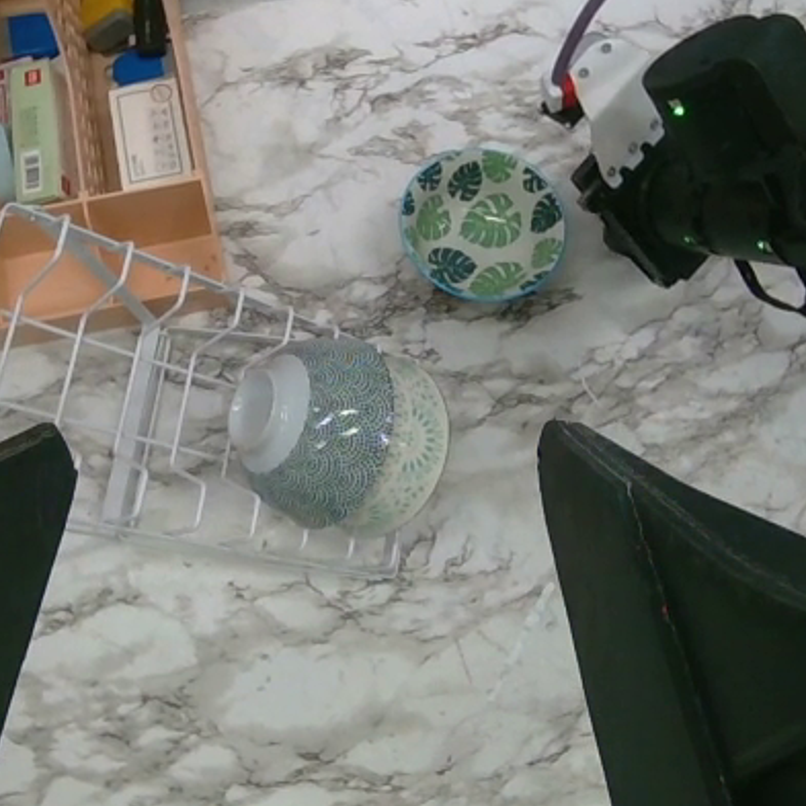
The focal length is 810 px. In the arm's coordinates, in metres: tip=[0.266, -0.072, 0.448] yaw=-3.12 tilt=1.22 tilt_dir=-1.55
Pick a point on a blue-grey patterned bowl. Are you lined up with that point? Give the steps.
Blue-grey patterned bowl: pixel (310, 409)
Going straight down, the gripper lands at: (326, 580)
Offset right in the image ~ -0.007 m
Offset up in the image ~ 0.080 m
Image right, in the arm's axes = (cos(yaw), sin(yaw)) = (cos(-3.12), sin(-3.12)) = (-1.000, -0.022)
Image up, in the arm's axes = (-sin(yaw), cos(yaw)) = (0.022, -1.000)
Move = offset right * image right + offset up * image up = -0.007 * (-1.000, -0.022) + 0.080 * (0.022, -1.000) = (0.009, -0.080) m
Target = tip + move = (0.266, -0.072) + (0.009, -0.080) = (0.275, -0.152) m
Length of the move = sqrt(0.009**2 + (-0.080)**2) = 0.081 m
Lined up (within 0.02 m)? 0.081 >= 0.02, so no
